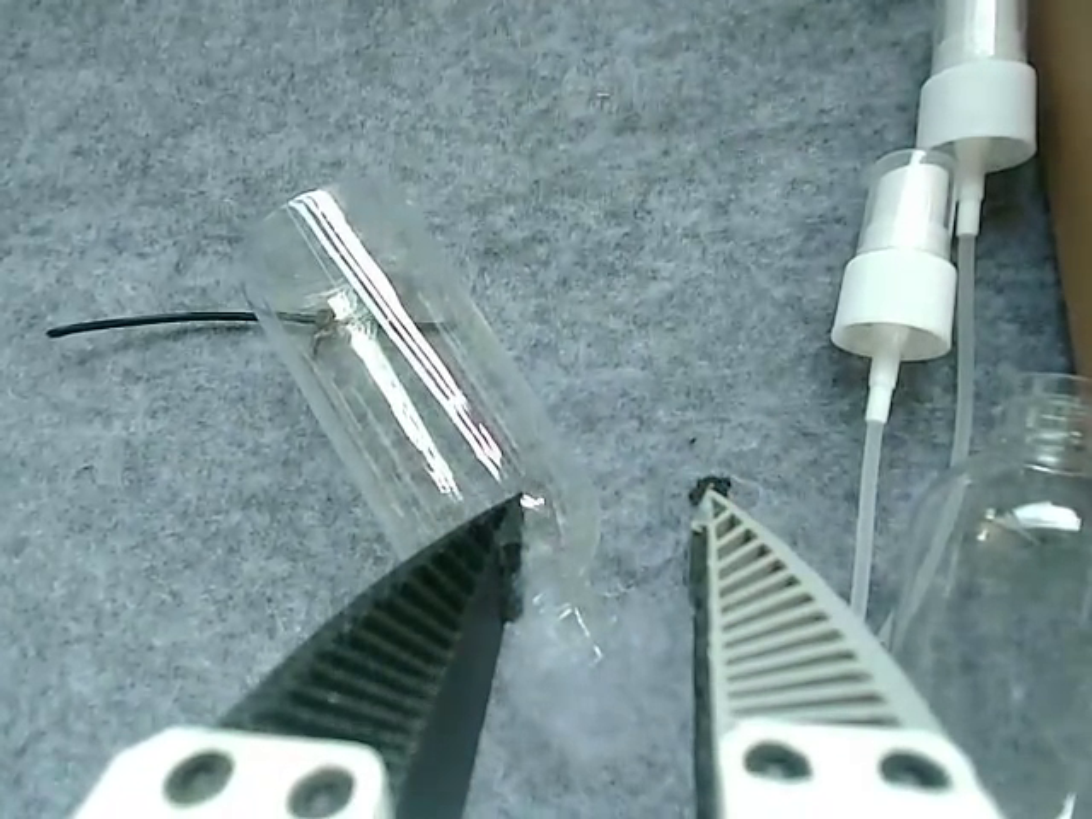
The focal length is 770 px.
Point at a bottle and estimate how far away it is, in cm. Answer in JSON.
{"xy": [434, 422], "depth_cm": 18.5}
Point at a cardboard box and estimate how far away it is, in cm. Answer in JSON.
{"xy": [1070, 41], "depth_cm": 15.1}
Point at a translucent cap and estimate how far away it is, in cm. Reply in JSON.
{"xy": [911, 200], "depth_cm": 15.9}
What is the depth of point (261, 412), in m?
0.20
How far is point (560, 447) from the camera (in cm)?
17.9
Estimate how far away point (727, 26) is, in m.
0.19
